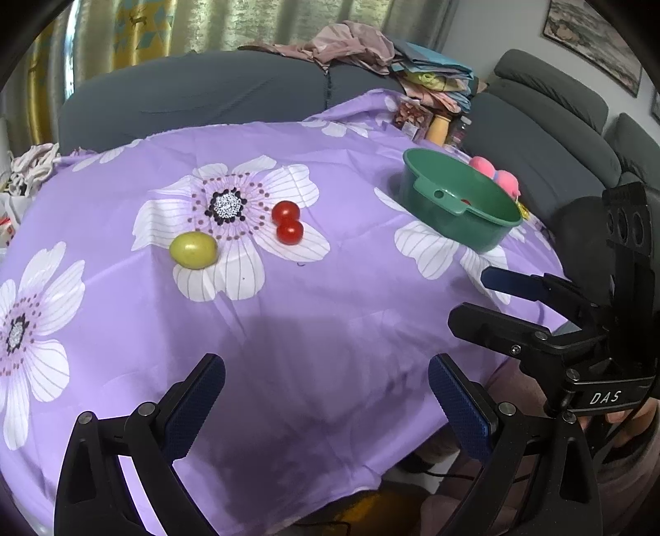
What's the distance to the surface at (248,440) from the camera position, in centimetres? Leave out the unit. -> 12.7
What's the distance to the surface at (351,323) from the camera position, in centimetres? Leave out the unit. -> 20.2
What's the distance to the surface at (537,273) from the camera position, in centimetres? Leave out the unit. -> 34.3
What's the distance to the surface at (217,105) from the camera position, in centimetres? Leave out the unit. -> 47.4
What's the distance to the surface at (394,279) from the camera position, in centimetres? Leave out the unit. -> 25.0
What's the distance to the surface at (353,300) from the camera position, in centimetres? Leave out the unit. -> 22.3
